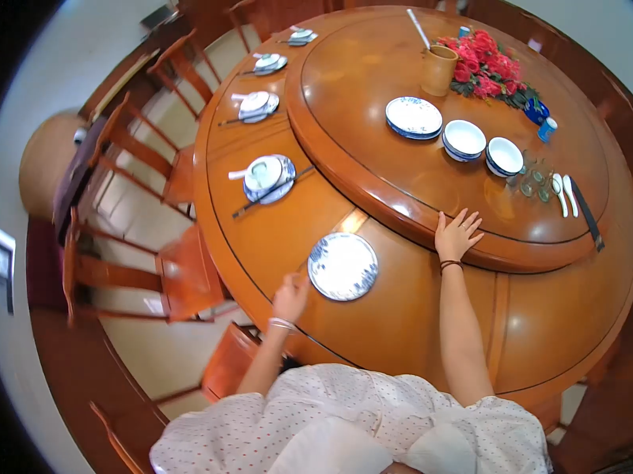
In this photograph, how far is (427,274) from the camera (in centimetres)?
53.6

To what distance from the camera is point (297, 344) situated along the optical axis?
0.52 metres

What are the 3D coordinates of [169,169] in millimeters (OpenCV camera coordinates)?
(-936, -423, 1286)

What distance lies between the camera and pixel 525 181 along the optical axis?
0.49 m

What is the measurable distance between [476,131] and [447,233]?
28.8 centimetres

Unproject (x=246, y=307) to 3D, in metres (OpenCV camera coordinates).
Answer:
(-0.183, 0.180, 0.592)

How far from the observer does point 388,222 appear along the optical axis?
558 millimetres

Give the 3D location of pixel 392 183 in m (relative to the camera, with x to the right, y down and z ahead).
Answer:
(0.180, -0.130, 0.555)

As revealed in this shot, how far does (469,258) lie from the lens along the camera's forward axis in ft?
1.55

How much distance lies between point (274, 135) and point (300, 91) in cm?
18.7

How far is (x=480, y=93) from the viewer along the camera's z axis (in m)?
0.60

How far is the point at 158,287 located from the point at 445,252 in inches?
50.25

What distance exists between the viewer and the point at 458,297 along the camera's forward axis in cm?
34.9

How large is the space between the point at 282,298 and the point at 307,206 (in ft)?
0.88

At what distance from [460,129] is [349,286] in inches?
18.84

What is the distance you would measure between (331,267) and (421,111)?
1.667 ft

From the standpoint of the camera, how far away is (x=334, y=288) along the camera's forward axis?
556mm

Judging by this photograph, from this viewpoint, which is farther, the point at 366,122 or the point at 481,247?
the point at 366,122

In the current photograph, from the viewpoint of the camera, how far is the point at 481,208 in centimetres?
49.1

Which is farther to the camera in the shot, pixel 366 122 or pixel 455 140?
pixel 366 122
